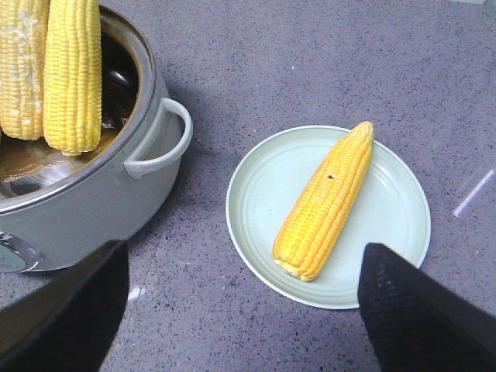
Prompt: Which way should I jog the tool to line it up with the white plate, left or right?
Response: Right

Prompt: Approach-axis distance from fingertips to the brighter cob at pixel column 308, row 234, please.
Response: 7.6 inches

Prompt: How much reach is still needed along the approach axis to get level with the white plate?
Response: 9.7 inches

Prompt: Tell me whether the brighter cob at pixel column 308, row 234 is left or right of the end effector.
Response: Right

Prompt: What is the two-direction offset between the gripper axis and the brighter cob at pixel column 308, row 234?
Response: Right by 2.1 inches; down by 3.9 inches

